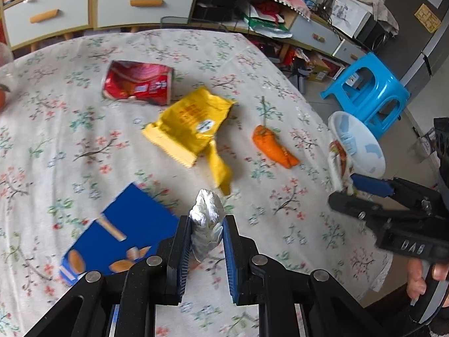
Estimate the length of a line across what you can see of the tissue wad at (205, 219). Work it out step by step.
True span ≈ 4.4 cm
Edges: (199, 262), (210, 190)
Span in the image = √((210 - 199)² + (262 - 190)²) = 73 px
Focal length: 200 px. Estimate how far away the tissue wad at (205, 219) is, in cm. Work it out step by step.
Distance from the camera = focal length · true span / span in the image = 200 · 4.4 / 73 = 12.1 cm
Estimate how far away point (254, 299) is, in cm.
6.3
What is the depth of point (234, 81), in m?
0.304
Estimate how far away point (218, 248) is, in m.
0.170
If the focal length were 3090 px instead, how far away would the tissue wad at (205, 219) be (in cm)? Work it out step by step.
Distance from the camera = focal length · true span / span in the image = 3090 · 4.4 / 73 = 186.2 cm
